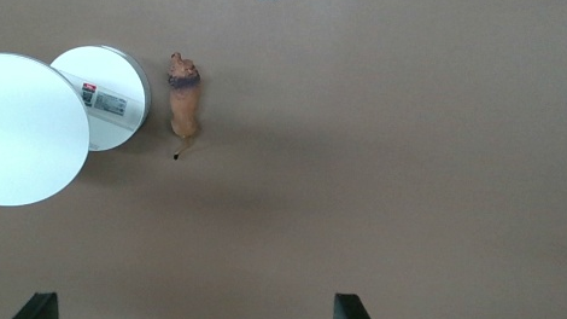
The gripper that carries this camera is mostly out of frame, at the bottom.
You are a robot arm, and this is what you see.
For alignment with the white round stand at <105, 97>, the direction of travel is left.
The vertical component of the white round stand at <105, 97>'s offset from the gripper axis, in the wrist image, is 0.064 metres up.
